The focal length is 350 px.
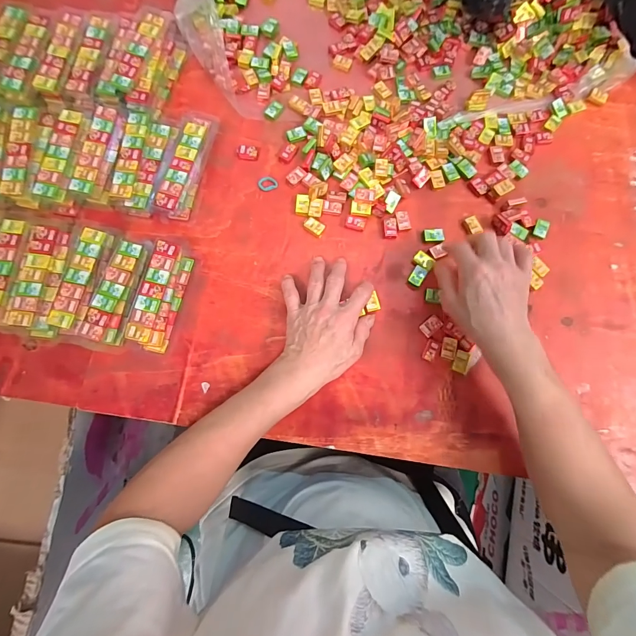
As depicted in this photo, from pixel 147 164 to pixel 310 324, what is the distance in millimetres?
288

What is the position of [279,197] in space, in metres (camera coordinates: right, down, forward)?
(-0.050, -0.159, 0.459)

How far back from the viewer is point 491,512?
0.916 metres

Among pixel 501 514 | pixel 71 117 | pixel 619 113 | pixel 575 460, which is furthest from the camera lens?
pixel 501 514

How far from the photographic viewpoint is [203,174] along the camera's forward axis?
46.0 cm

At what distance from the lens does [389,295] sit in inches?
17.12

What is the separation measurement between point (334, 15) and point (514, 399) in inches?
23.24

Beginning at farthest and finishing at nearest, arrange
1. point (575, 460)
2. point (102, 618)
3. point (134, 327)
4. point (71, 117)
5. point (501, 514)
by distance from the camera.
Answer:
point (501, 514), point (71, 117), point (134, 327), point (575, 460), point (102, 618)

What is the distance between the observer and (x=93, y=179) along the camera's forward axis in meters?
0.420

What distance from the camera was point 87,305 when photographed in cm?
39.7

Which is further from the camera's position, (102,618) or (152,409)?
(152,409)

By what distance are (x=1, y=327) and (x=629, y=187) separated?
80.4 cm

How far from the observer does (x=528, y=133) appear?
19.23 inches

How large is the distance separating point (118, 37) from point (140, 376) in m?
0.453

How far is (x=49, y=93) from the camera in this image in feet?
1.477

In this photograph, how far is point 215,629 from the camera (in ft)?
0.799

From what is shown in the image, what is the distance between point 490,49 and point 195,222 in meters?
0.497

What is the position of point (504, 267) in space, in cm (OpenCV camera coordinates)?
(18.9, -5.1, 35.1)

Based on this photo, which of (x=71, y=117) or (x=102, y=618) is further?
(x=71, y=117)

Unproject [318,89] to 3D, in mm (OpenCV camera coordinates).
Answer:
(1, -324, 492)

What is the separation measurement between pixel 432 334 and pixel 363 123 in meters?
0.298

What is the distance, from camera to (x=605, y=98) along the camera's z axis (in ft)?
1.645

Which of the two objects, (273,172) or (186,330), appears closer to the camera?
(186,330)
